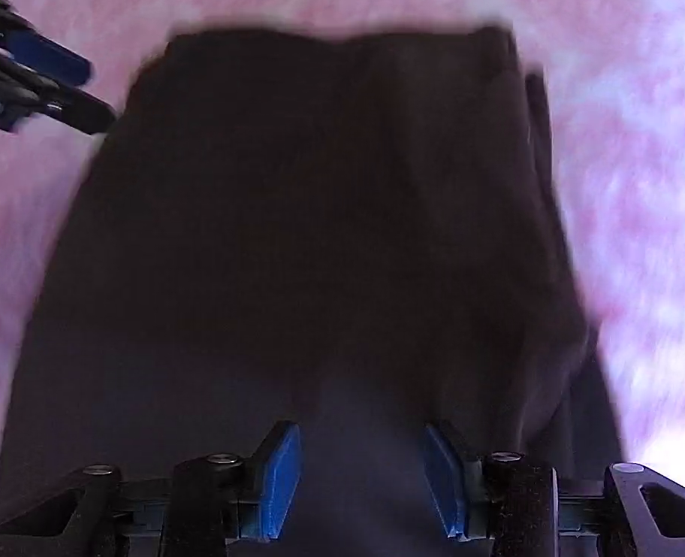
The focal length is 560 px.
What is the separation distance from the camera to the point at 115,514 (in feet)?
0.256

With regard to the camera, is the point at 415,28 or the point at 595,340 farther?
the point at 415,28

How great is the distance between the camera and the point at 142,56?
0.340m

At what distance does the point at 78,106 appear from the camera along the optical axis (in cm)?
22.1

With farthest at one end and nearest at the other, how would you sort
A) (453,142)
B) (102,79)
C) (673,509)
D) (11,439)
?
(102,79) > (453,142) > (11,439) > (673,509)

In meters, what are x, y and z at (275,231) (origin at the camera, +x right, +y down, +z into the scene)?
(-0.025, -0.018, 0.211)

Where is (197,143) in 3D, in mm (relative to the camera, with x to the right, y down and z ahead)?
(-72, -67, 266)

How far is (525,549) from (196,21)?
1.239 feet

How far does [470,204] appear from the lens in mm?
226

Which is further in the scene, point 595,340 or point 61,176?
point 61,176

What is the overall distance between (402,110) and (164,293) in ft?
0.447

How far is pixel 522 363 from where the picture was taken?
190 mm

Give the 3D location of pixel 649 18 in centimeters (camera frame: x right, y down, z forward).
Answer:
(19.4, -16.9, 29.3)

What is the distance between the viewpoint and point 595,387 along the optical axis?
0.645 ft

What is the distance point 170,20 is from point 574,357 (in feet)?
1.123

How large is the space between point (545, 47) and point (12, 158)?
338 mm

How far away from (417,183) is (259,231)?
69mm

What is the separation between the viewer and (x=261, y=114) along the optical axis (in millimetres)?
272

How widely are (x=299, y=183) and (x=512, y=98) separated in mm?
115

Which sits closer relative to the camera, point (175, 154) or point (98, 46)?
point (175, 154)

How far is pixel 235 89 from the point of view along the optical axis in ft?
0.935

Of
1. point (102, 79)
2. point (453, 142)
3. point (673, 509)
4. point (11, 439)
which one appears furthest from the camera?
point (102, 79)

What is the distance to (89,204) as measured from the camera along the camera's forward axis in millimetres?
259
